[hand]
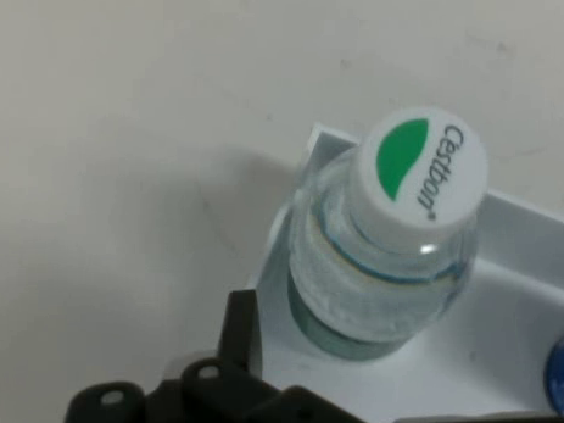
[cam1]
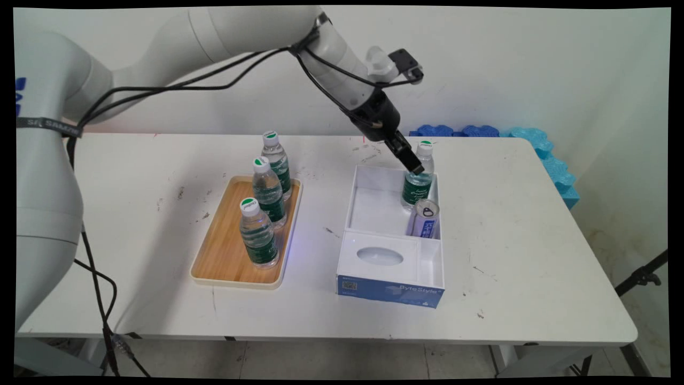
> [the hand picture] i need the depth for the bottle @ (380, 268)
7.7 inches.
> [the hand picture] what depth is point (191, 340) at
13.5 inches.
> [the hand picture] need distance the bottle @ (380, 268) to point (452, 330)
6.4 inches.
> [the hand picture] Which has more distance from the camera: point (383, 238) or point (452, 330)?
Point (452, 330).
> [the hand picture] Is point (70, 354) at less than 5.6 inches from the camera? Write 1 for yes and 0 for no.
0
